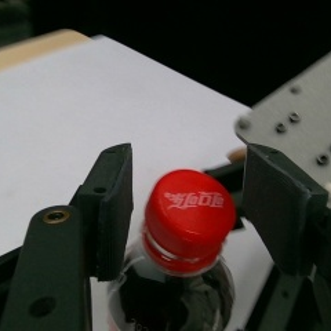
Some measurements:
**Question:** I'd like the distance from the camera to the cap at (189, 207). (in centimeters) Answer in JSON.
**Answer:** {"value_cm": 10.7}

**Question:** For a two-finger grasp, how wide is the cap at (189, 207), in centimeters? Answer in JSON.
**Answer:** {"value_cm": 3.0}

